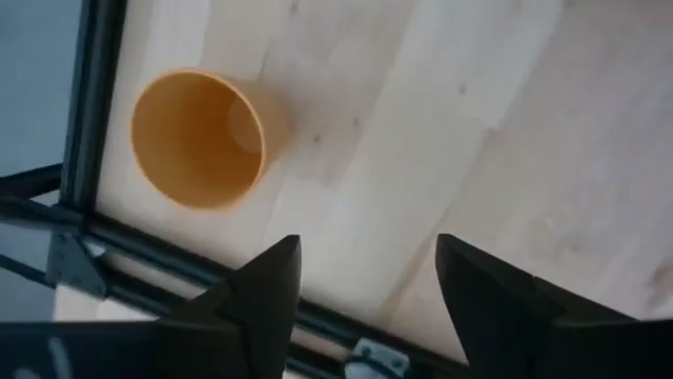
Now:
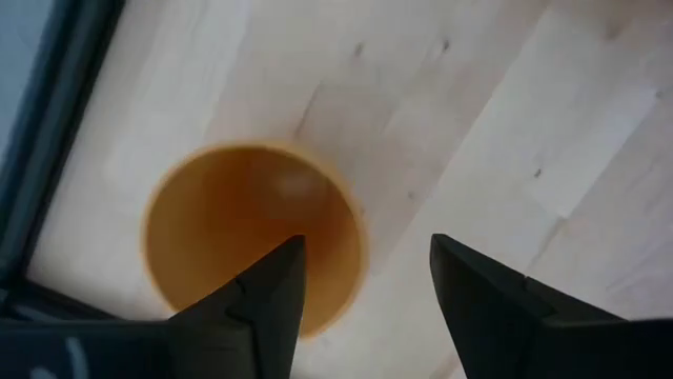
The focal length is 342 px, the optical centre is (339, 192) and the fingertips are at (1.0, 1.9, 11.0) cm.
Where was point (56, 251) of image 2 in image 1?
[110, 188]
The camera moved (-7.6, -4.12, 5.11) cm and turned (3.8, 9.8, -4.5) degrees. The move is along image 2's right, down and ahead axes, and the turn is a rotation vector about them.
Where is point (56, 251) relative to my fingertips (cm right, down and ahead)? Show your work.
Same point in image 1: (110, 188)
Lens distortion: small
Corrected for the turn = (110, 188) rotated by (-3.8, -9.8, 4.5) degrees = (14, 189)
Shift in y = 189 - 251 = -62 px
Pixels from centre = 189 - 192 = -3 px
Depth = (focal length × move down - pixels from centre × move ahead) / shift = (342 × (-4.12) - (-3) × 5.11) / (-62) = (-1409.04 - (-15.33)) / (-62) = -1393.71 / (-62) = 22.5 cm
Right of the camera ≈ -18.9 cm
Down from the camera ≈ 3.9 cm
From the fingertips = (right, down, depth) - fingertips = (-18.9, 3.9, 22.5) - (1.0, 1.9, 11.0) = (-19.9, 2.0, 11.5) cm
Would the fingertips close on that exact spot? no
